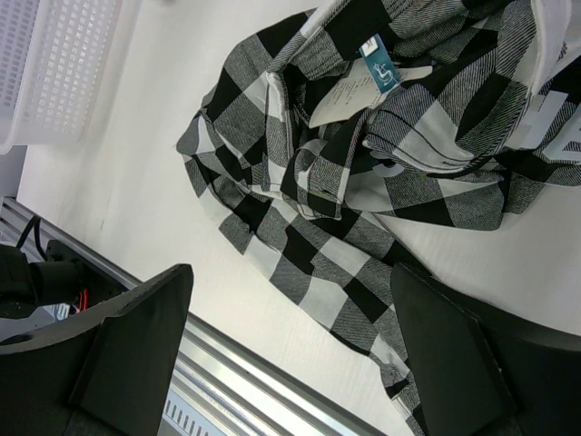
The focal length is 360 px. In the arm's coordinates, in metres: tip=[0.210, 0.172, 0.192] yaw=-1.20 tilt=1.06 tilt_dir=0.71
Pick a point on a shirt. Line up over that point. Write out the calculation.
Shirt: at (465, 143)
Going straight down, the gripper lands at: (400, 261)
Offset right in the picture ≈ 0.064 m
Offset up in the picture ≈ 0.055 m
Picture right, in the arm's axes = (cos(yaw), sin(yaw)) = (cos(-1.20), sin(-1.20)) = (0.362, -0.932)
Picture up, in the arm's axes = (-sin(yaw), cos(yaw)) = (0.932, 0.362)
Move = offset right × picture right + offset up × picture up = 0.064 × (0.362, -0.932) + 0.055 × (0.932, 0.362) = (0.074, -0.040) m
New position = tip + move = (0.210, 0.172) + (0.074, -0.040) = (0.284, 0.132) m
Distance to move = √(0.074² + (-0.040)²) = 0.084 m
Lined up before moving (within 0.02 m)? 0.084 ≥ 0.02, so no
